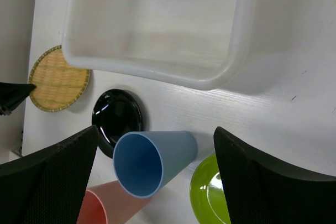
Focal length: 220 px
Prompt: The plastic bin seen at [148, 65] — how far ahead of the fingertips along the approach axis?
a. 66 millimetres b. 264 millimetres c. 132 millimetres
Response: c

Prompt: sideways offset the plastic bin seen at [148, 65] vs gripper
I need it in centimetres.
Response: Left 1.5 centimetres

